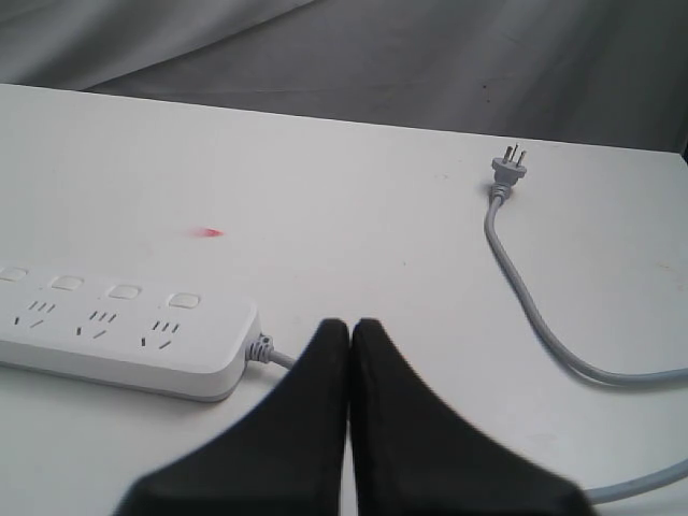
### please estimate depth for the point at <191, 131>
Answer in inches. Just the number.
25.3

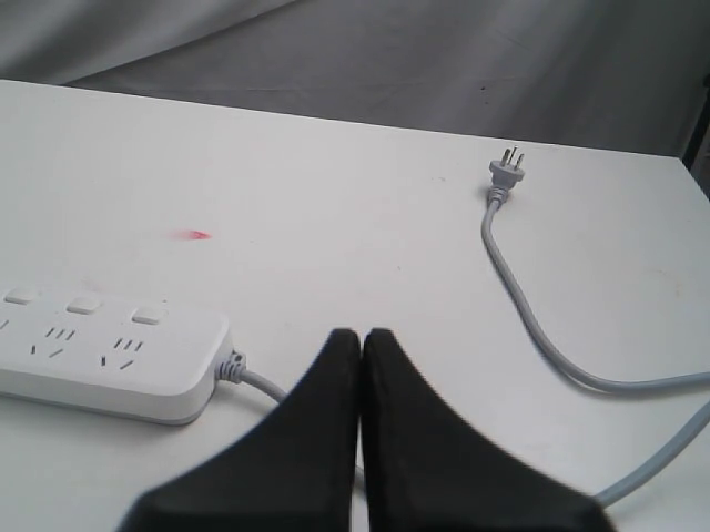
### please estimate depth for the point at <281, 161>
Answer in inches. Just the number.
23.0

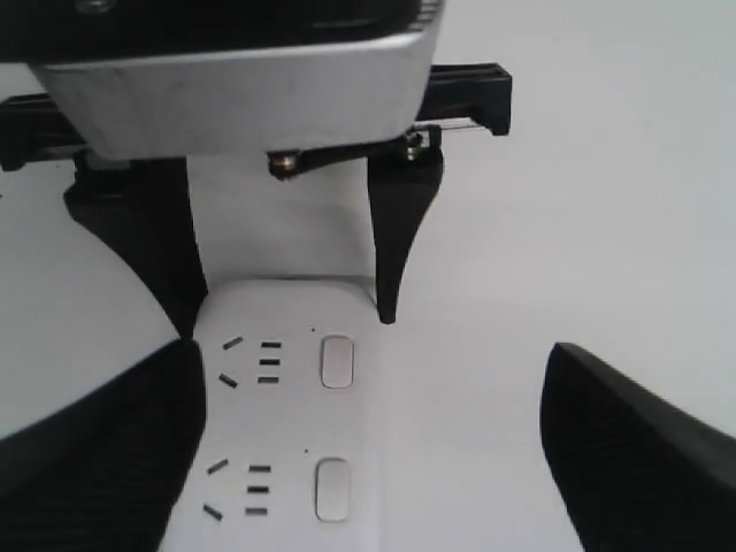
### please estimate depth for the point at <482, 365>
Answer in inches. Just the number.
9.4

